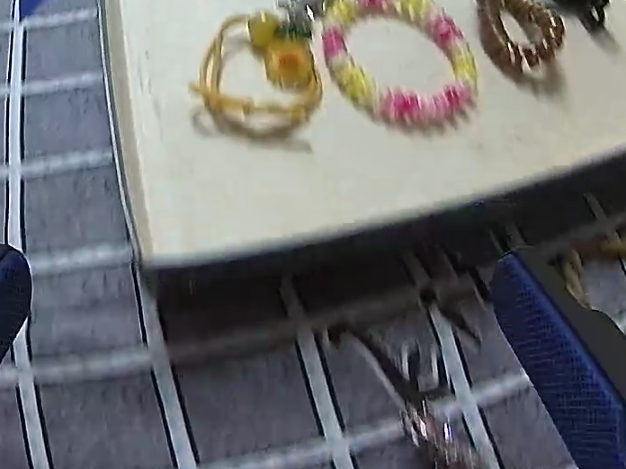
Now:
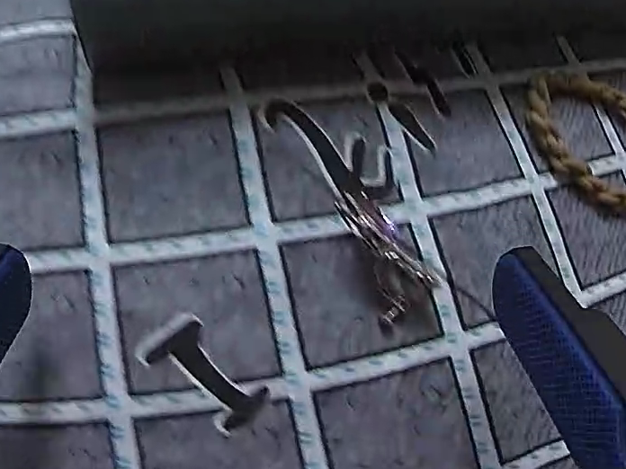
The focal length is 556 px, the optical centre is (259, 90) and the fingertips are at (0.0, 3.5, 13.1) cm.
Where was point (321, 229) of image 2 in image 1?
[385, 431]
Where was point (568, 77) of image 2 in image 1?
[598, 240]
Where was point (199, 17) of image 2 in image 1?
[263, 266]
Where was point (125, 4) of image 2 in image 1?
[194, 268]
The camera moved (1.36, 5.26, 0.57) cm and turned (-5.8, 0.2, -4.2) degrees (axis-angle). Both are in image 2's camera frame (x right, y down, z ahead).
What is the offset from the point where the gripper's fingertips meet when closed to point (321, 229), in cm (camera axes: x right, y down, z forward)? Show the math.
Match in image 1: (385, 431)
Lens distortion: too large to triangulate
Depth by eye ≈ 14.2 cm
Right of the camera ≈ 1.6 cm
Down from the camera ≈ 3.7 cm
Offset = (right, down, depth) - fingertips = (1.6, 3.7, 14.2) - (0.0, 3.5, 13.1) = (1.6, 0.2, 1.1) cm
If I closed now, would that point be between the fingertips? maybe
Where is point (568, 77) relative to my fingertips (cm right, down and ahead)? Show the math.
Match in image 1: (598, 240)
Lens distortion: too large to triangulate
Depth by eye ≈ 17.6 cm
Right of the camera ≈ 11.0 cm
Down from the camera ≈ -0.5 cm
Offset = (right, down, depth) - fingertips = (11.0, -0.5, 17.6) - (0.0, 3.5, 13.1) = (11.0, -4.0, 4.5) cm
If I closed now, would that point be between the fingertips? no
